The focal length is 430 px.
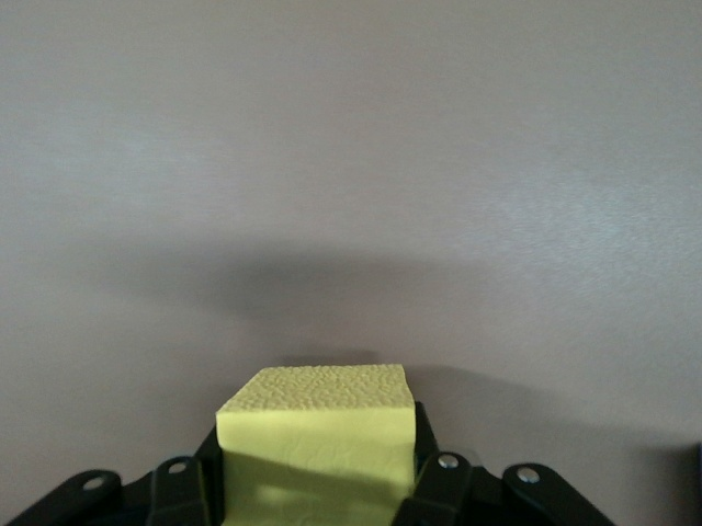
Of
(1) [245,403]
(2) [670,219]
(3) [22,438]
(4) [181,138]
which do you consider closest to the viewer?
(1) [245,403]

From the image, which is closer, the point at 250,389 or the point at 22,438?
the point at 250,389

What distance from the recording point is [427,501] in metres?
0.092

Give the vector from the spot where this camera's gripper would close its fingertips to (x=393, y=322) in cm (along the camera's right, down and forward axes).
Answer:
(3.0, -3.2, 3.8)

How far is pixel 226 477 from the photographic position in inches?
4.96

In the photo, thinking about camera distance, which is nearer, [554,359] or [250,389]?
[250,389]

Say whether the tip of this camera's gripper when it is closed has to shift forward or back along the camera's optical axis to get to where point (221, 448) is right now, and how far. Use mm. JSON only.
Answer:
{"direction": "back", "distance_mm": 39}

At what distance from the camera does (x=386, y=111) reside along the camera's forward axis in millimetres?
201

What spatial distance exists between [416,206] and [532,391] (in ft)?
0.327

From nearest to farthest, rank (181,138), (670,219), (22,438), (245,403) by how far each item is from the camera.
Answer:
1. (245,403)
2. (670,219)
3. (181,138)
4. (22,438)

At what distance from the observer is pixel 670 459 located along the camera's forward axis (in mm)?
181

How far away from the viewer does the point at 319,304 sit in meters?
0.209

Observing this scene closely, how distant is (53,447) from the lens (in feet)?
0.785

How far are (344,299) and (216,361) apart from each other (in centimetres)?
7.6

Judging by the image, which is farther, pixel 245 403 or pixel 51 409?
pixel 51 409

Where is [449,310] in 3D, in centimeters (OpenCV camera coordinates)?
(4.4, 2.1, 19.7)

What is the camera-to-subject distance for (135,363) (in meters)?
0.229

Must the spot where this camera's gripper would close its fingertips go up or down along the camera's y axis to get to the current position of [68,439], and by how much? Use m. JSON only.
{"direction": "down", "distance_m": 0.039}

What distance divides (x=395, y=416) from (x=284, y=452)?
33 mm

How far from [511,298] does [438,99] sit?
9.8 cm

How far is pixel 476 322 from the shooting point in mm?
195

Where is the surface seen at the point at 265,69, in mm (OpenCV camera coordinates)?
(-44, -98, 211)

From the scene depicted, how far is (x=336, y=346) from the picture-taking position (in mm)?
207

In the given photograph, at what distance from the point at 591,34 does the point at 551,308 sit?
121 mm

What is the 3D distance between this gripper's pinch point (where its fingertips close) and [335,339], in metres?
0.050

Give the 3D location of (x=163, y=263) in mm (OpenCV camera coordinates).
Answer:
(-101, -1, 224)

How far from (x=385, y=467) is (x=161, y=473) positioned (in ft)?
0.197
